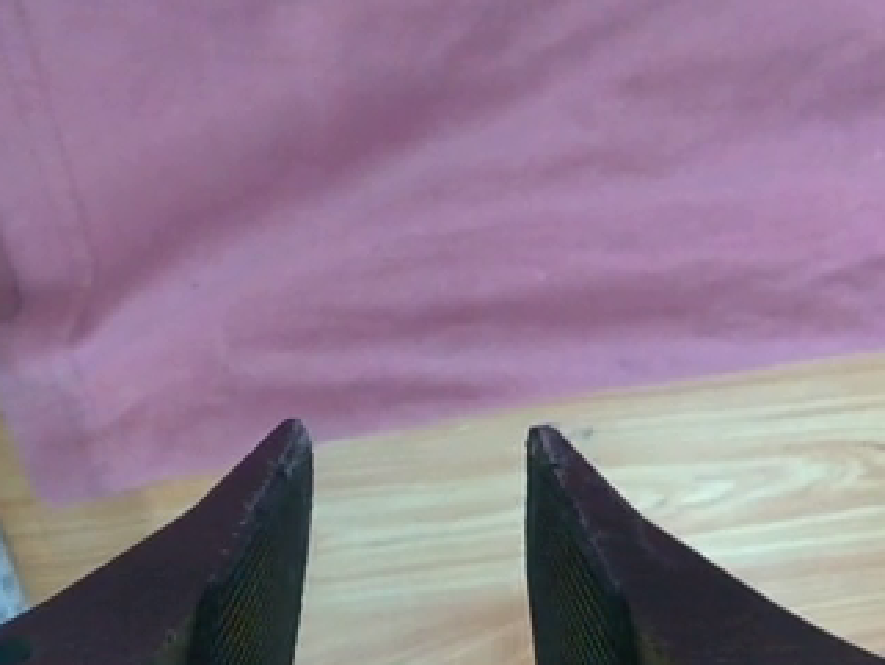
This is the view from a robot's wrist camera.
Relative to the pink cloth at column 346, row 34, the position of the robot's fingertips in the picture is lower.
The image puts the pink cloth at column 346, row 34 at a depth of 23.1 cm.
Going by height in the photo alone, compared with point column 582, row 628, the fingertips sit higher.
